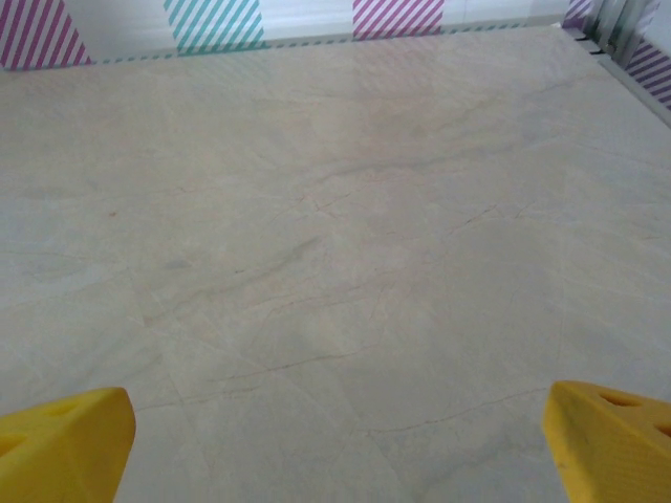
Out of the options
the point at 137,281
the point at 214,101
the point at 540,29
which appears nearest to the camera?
the point at 137,281

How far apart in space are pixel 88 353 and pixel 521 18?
0.471m

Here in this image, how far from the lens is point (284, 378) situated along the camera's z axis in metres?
0.173

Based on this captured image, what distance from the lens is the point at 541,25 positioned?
1.367 ft

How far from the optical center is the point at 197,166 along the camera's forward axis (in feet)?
0.888

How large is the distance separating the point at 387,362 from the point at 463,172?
0.137 meters

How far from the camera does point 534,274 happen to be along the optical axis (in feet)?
0.661

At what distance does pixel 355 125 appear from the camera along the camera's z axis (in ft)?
0.961

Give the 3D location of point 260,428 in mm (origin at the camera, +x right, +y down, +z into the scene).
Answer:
(-27, 68, 160)

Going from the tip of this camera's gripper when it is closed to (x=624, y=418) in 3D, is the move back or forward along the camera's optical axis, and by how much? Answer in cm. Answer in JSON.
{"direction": "back", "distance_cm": 2.1}

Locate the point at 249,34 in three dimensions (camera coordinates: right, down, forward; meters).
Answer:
(-0.080, -0.215, 0.401)

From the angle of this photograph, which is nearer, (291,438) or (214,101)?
(291,438)

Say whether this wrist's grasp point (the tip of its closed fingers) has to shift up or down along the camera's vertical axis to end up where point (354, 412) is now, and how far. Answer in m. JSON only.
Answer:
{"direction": "down", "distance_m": 0.028}

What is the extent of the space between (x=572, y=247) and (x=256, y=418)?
0.576ft

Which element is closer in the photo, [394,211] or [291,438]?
[291,438]

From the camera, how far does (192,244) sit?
0.737 ft

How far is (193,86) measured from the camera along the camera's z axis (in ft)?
1.123

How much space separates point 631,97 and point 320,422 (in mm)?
321

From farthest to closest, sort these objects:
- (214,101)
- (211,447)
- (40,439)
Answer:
(214,101) → (211,447) → (40,439)

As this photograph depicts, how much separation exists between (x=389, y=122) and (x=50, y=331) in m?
0.240

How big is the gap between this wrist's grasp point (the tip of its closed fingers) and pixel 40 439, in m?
0.056

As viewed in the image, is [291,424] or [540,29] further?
[540,29]

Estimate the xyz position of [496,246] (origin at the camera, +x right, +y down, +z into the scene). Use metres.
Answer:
(0.086, -0.003, 0.214)

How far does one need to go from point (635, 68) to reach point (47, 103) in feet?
1.732

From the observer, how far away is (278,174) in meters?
0.261

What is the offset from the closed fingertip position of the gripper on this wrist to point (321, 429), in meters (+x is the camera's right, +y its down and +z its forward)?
(-0.005, 0.033, 0.066)

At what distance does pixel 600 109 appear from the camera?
0.292m
